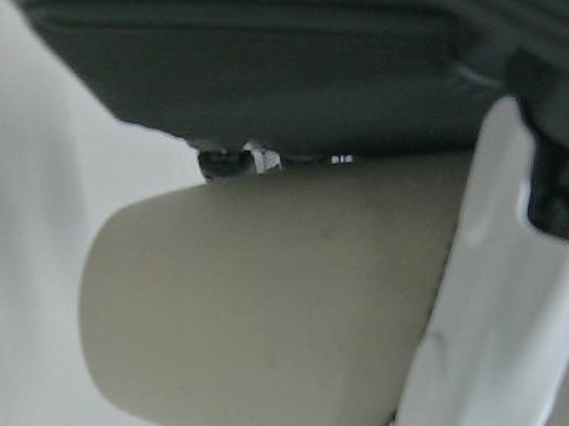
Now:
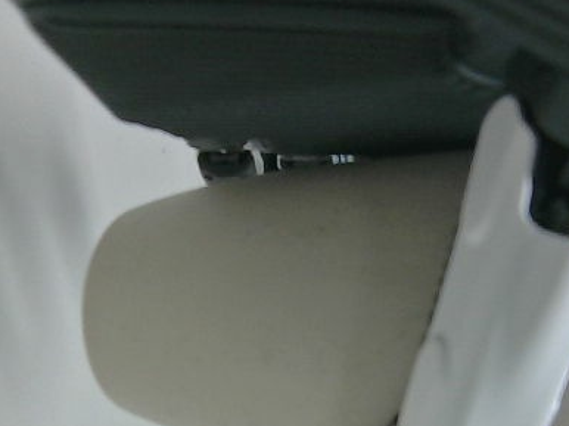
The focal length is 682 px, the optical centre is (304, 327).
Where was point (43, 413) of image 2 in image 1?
[33, 247]
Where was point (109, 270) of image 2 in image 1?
moved
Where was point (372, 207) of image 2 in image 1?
moved
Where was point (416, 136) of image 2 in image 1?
on the gripper
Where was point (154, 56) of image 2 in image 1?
on the gripper
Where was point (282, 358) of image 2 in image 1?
moved
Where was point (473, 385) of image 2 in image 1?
moved
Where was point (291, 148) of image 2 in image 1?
on the gripper
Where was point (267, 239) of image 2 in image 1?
moved
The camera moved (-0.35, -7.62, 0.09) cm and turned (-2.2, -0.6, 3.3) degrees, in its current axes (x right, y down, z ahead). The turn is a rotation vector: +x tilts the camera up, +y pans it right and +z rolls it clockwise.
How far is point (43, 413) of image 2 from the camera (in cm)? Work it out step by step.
Same point in image 1: (33, 247)
Lens distortion: small
Without the rotation = (33, 247) rotated by (2.2, 0.6, -3.3) degrees = (35, 236)
Shift in y = 236 - 413 = -177 px
Pixels from centre = 236 - 327 = -91 px
Depth = (focal length × move down - pixels from centre × move ahead) / shift = (682 × (-7.62) - (-91) × 0.09) / (-177) = (-5196.84 - (-8.19)) / (-177) = -5188.65 / (-177) = 29.3 cm
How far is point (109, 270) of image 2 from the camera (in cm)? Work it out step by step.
Same point in image 1: it moved, so can't triangulate
Depth ≈ 14.7 cm
